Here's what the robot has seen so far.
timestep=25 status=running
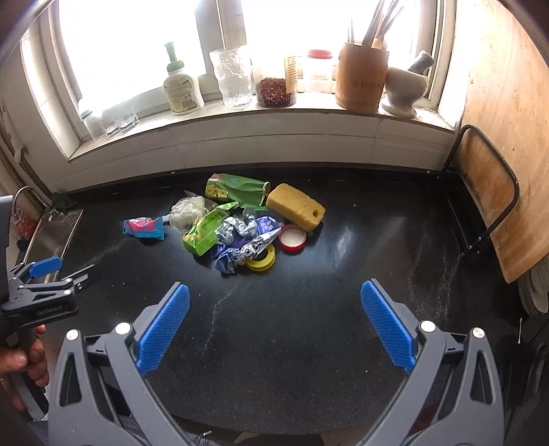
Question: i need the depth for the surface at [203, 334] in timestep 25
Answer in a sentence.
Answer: From the lens, the surface at [203, 334] in timestep 25 is about 30.3 centimeters away.

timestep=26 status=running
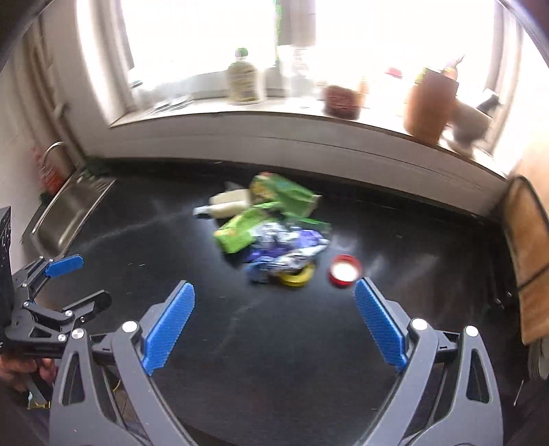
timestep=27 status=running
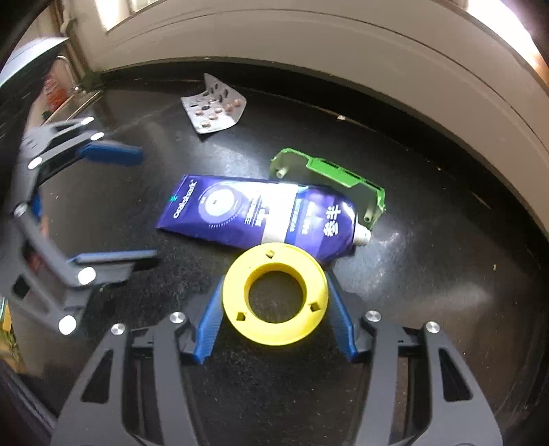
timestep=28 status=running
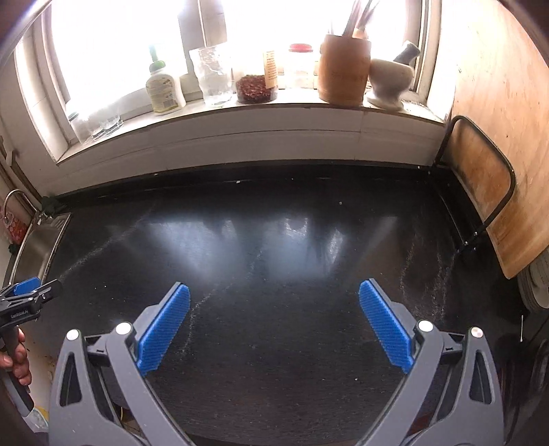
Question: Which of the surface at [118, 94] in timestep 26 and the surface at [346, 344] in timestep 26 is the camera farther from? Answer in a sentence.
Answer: Comparing the surface at [346, 344] in timestep 26 and the surface at [118, 94] in timestep 26, the more distant object is the surface at [118, 94] in timestep 26.

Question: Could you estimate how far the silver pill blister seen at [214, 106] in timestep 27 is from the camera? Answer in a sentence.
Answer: The distance from the camera to the silver pill blister seen at [214, 106] in timestep 27 is 21.6 centimeters.

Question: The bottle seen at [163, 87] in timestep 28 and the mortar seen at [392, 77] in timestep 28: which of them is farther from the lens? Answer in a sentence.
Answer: Checking the bottle seen at [163, 87] in timestep 28 against the mortar seen at [392, 77] in timestep 28, the farther from the camera turns out to be the bottle.

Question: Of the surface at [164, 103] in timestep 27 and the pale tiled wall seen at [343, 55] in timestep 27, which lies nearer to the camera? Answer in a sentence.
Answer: The surface at [164, 103] in timestep 27 and the pale tiled wall seen at [343, 55] in timestep 27 differ in depth, and the closer of them is the pale tiled wall seen at [343, 55] in timestep 27.

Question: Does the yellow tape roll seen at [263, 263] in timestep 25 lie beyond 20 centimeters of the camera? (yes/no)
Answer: yes

